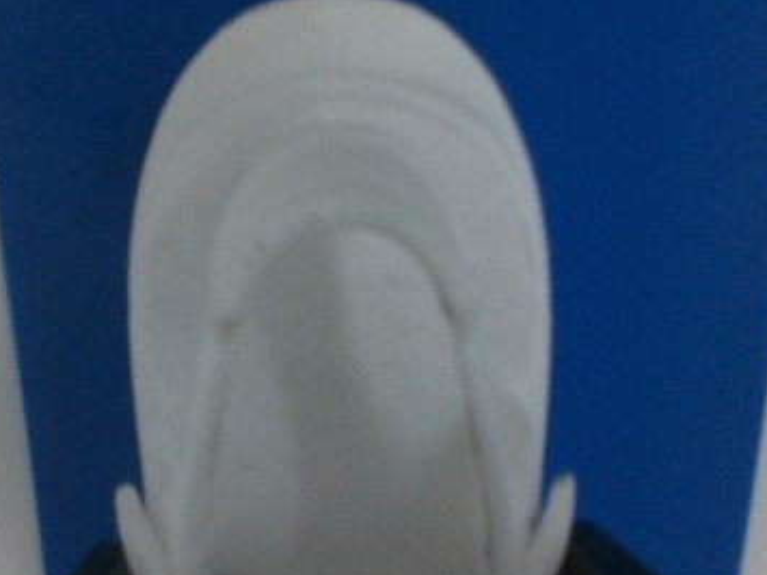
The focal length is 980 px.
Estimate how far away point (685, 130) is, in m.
0.128
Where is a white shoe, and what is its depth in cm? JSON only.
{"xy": [346, 554], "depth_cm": 12.0}
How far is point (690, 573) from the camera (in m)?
0.152
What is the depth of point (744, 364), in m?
0.139
